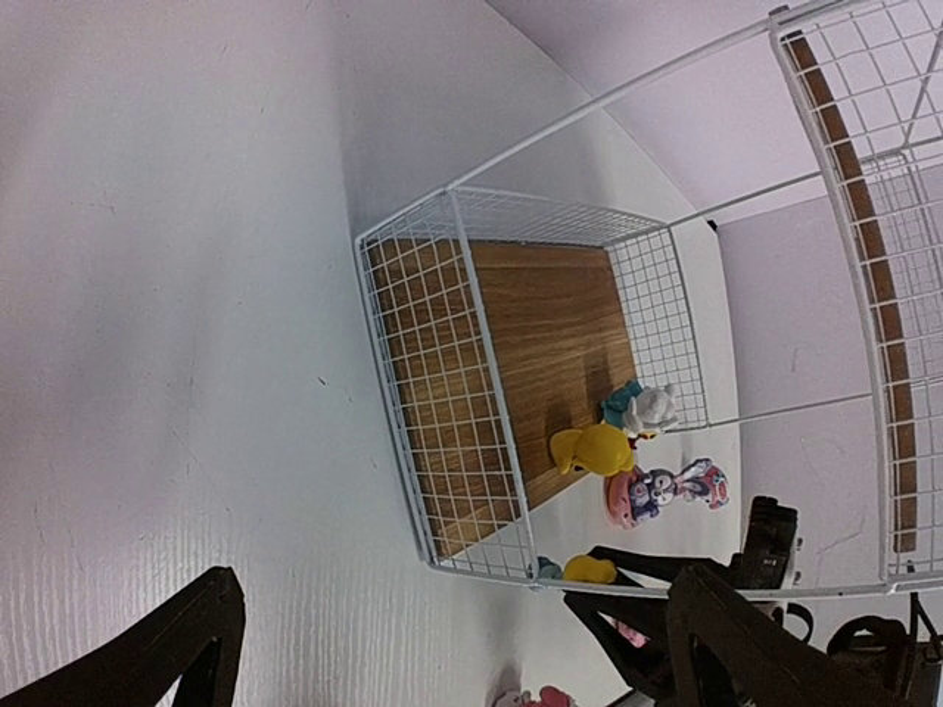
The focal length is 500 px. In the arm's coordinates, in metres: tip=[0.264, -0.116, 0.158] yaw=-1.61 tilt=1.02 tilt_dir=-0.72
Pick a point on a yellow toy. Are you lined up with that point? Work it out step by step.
Yellow toy: at (597, 448)
Spot straight below the gripper: (208, 529)
Gap right in the image ≈ 0.239 m
Gap up in the image ≈ 0.051 m
Image right, in the arm's axes = (cos(yaw), sin(yaw)) = (cos(-1.61), sin(-1.61)) = (-0.039, -0.999)
Image up, in the arm's axes = (-sin(yaw), cos(yaw)) = (0.999, -0.039)
Move = gap right × image right + gap up × image up = 0.239 × (-0.039, -0.999) + 0.051 × (0.999, -0.039) = (0.042, -0.241) m
Target = tip + move = (0.264, -0.116) + (0.042, -0.241) = (0.306, -0.357) m
Distance to move = √(0.042² + (-0.241)²) = 0.245 m
Lined up (within 0.02 m)? 0.245 ≥ 0.02, so no
